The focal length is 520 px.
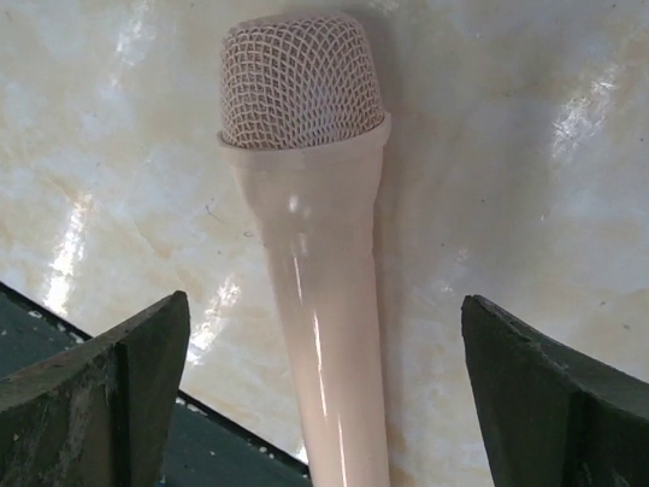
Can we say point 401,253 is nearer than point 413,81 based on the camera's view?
No

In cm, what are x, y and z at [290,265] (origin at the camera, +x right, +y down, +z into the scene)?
(-1.0, 0.7, 15.8)

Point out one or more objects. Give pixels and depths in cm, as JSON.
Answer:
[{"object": "handle", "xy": [323, 348], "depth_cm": 17.5}]

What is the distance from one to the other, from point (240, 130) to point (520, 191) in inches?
3.65

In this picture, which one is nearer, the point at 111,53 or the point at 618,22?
the point at 618,22

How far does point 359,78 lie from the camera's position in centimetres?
13.2

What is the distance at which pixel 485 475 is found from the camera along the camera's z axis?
0.22 meters

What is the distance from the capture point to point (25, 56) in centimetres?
19.0

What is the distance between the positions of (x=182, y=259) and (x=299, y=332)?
67mm

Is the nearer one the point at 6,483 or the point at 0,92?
the point at 6,483

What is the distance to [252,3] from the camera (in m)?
0.16

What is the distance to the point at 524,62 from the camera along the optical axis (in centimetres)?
15.1

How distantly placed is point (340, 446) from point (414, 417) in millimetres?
39

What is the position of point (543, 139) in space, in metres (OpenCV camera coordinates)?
(0.068, -0.032, 0.159)

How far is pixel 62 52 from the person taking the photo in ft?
0.61

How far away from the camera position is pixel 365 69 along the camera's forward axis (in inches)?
5.29

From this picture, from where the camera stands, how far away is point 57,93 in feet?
0.64

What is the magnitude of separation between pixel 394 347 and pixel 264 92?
118mm
